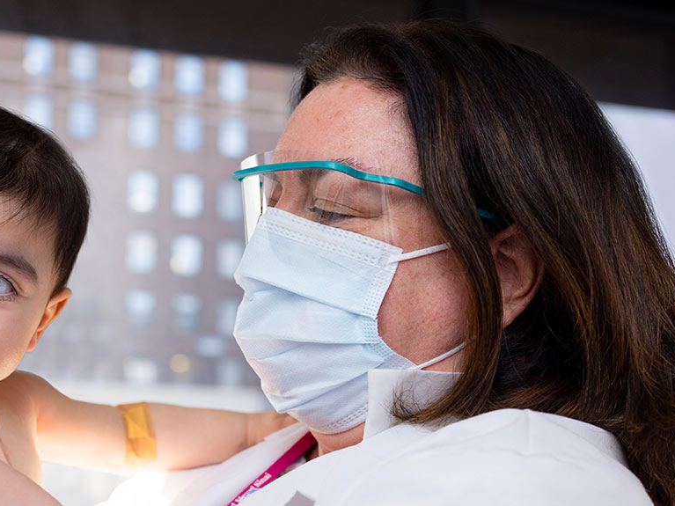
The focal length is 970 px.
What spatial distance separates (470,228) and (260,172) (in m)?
0.30

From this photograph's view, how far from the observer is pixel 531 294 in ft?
4.02

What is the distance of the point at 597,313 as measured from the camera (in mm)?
1153

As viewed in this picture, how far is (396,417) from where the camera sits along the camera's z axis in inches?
45.5

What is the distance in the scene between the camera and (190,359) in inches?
127

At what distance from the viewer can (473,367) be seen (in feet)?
3.78

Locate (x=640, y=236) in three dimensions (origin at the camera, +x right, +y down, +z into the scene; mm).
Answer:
(350, -20, 1231)

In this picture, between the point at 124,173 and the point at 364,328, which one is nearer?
the point at 364,328

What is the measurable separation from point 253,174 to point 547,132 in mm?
371

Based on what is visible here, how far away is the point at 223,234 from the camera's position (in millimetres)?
3249

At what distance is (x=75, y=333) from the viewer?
3.04 metres

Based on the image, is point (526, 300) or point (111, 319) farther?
point (111, 319)

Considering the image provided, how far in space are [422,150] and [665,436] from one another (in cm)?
41

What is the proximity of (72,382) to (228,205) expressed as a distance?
2.57ft

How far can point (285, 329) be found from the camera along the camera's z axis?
3.95ft

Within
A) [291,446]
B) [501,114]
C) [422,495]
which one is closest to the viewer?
[422,495]

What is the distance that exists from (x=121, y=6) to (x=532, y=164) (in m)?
2.30

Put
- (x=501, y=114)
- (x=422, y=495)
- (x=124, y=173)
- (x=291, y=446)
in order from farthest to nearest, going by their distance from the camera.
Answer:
1. (x=124, y=173)
2. (x=291, y=446)
3. (x=501, y=114)
4. (x=422, y=495)

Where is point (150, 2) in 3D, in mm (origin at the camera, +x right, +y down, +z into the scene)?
(-618, -833, 3173)

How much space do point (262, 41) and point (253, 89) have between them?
0.17m

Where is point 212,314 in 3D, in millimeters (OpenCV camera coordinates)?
(-419, 207, 3248)

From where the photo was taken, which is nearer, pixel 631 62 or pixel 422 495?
pixel 422 495

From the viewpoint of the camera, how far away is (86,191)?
4.63 ft
